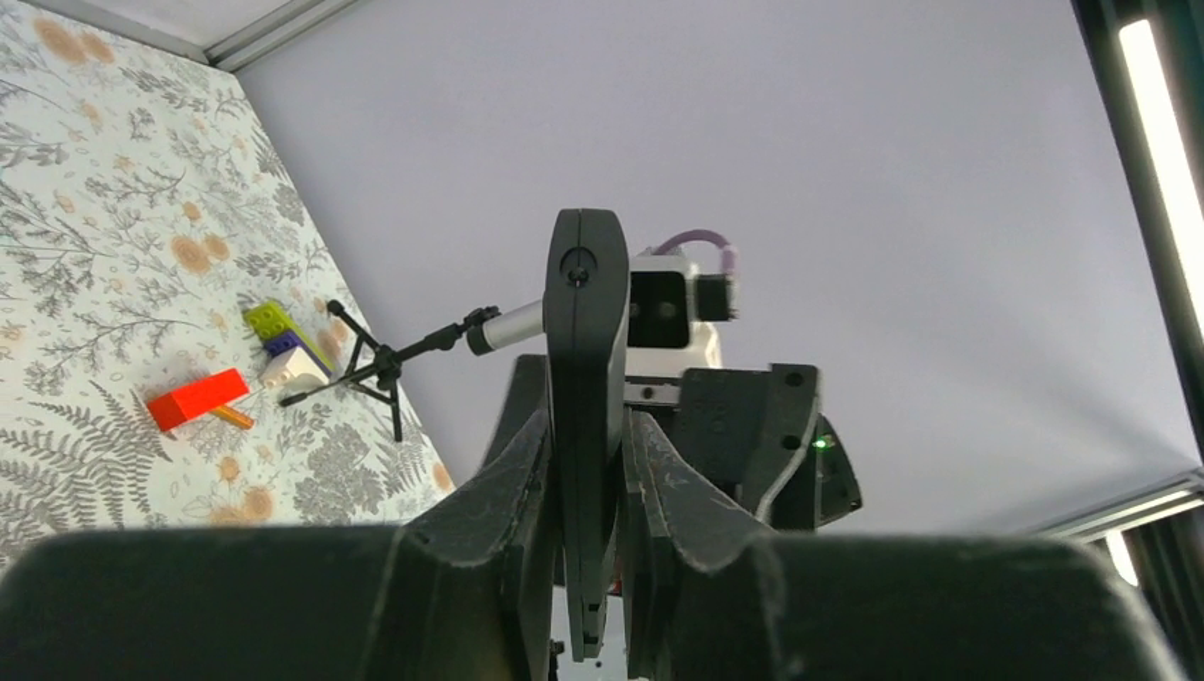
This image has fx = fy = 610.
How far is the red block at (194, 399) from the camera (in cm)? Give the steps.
Physical size ≈ 7.4 cm
Opposite edges: (154, 418), (241, 378)
Size in pixels = √((241 - 154)² + (418 - 378)²) = 96 px
Depth = focal length · physical size / size in pixels = 610 · 7.4 / 96 = 47.0 cm
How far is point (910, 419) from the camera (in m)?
0.829
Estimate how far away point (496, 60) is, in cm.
76.8
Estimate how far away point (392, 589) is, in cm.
3.3
